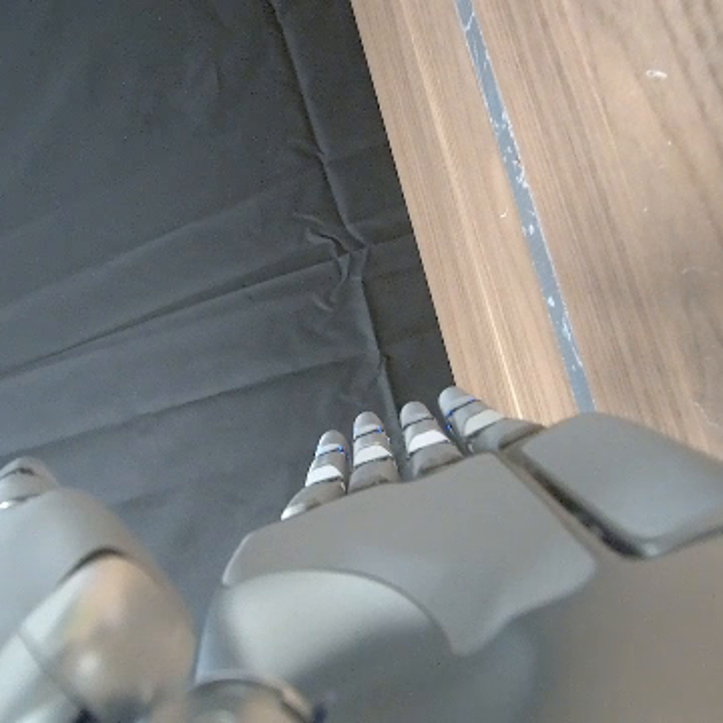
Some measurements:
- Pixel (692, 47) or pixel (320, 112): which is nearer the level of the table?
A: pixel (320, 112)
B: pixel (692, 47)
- B: pixel (692, 47)
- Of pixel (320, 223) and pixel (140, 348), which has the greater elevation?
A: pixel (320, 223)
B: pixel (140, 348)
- B: pixel (140, 348)
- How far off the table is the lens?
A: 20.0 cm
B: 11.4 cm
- B: 11.4 cm
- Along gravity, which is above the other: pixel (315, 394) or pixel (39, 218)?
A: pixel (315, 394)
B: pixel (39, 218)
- B: pixel (39, 218)
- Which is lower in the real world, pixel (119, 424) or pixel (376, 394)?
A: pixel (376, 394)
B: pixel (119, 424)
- A: pixel (376, 394)
